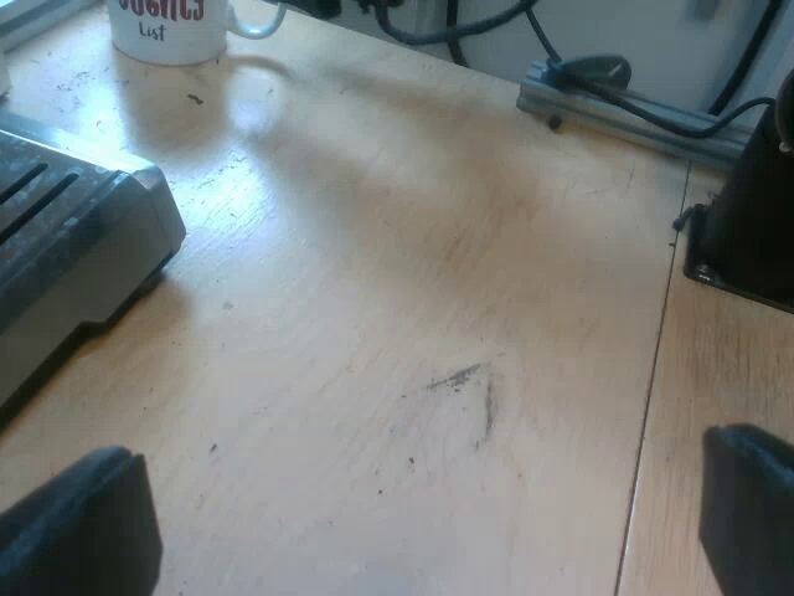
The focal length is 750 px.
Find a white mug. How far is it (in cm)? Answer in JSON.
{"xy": [166, 30], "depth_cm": 51.5}
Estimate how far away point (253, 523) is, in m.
0.298
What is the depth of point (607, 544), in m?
0.317
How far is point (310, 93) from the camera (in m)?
0.531
